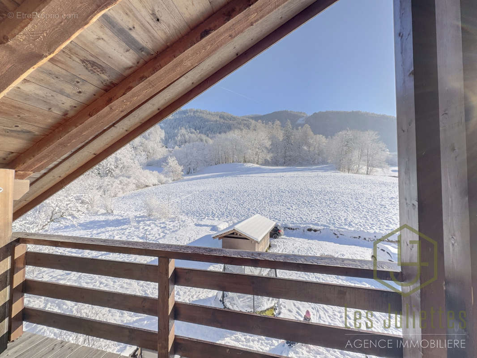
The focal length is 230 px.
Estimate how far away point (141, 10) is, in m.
1.391
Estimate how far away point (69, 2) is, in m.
1.002
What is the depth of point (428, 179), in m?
1.224
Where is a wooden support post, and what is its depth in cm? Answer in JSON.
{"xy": [17, 290], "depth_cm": 210.4}
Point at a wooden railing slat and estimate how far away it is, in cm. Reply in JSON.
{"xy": [218, 255], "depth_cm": 164.6}
